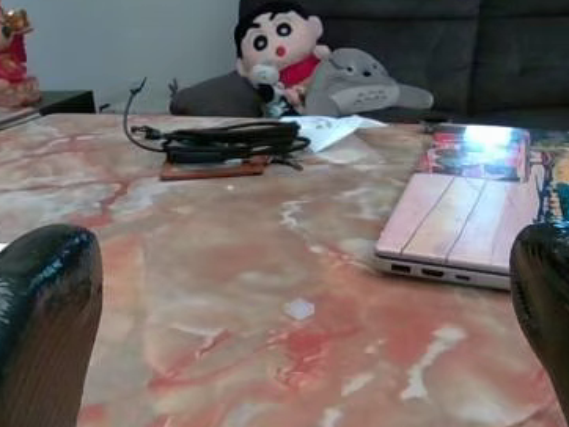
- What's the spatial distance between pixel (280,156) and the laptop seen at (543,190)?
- ~267 mm.
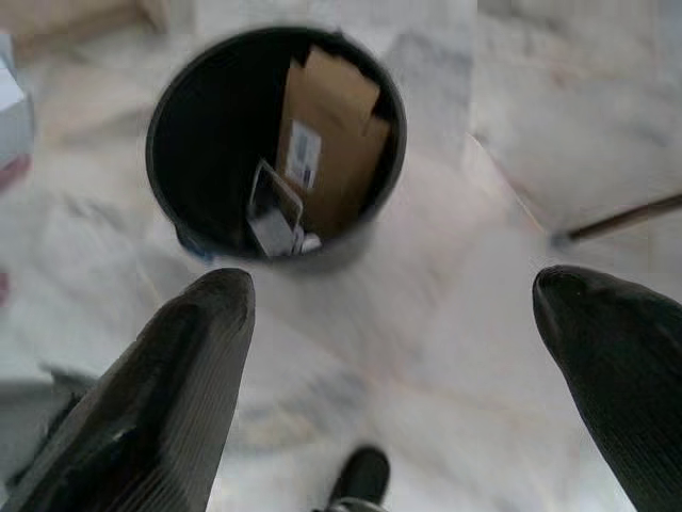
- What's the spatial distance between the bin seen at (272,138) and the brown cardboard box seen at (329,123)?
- ~163 mm.
